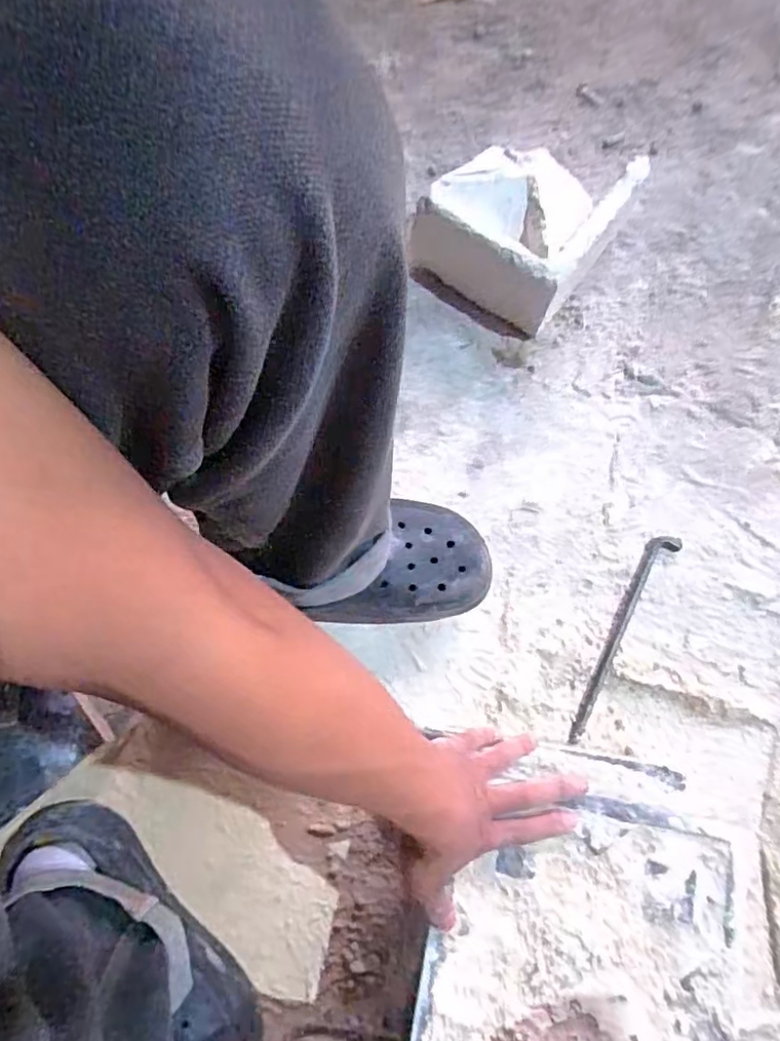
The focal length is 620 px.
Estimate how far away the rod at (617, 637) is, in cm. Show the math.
Edges: (673, 537), (567, 741)
True span ~ 23.3 cm
Span in the image = sqrt((673 - 567)**2 + (741 - 537)**2) = 230 px
Depth = focal length * true span / span in the image = 620 * 23.3 / 230 = 62.8 cm
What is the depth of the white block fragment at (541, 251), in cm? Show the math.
Edges: (636, 158), (536, 336)
True span ~ 22.5 cm
Span in the image = sqrt((636 - 536)**2 + (336 - 158)**2) = 204 px
Depth = focal length * true span / span in the image = 620 * 22.5 / 204 = 68.4 cm
